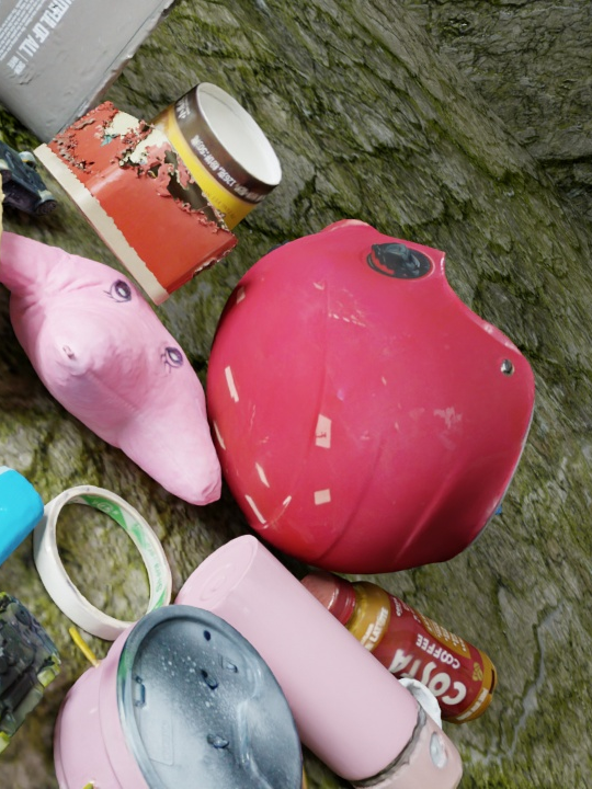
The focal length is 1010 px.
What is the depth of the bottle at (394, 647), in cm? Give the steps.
Edges: (318, 571), (482, 713)
Physical span ≈ 14.9 cm
Span in pixels = √((482 − 318)² + (713 − 571)²) = 217 px
Distance from the camera = focal length × physical span / span in pixels = 1010 × 14.9 / 217 = 69.4 cm
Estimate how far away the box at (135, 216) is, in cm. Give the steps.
Edges: (79, 118), (201, 272)
Physical span ≈ 12.2 cm
Span in pixels = √((201 − 79)² + (272 − 118)²) = 196 px
Distance from the camera = focal length × physical span / span in pixels = 1010 × 12.2 / 196 = 62.9 cm
